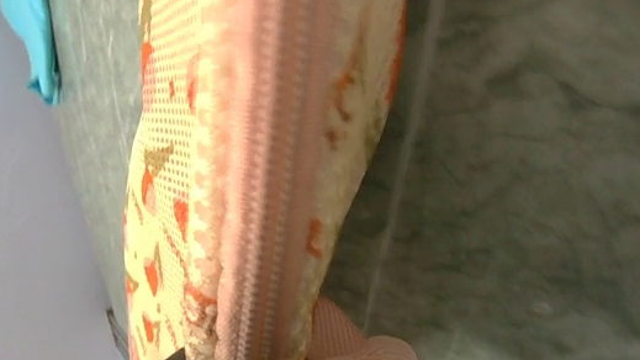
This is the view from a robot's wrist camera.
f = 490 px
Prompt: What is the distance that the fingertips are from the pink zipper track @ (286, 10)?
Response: 0.103 meters.

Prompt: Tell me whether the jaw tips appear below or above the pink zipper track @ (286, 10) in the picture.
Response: Below.

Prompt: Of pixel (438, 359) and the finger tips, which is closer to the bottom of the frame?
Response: Pixel (438, 359).

